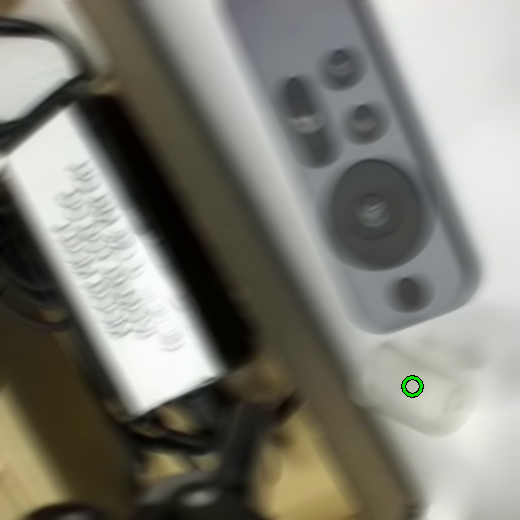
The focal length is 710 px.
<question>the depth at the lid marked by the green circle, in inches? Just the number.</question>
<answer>10.7</answer>
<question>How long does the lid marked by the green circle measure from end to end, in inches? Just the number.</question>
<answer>1.7</answer>
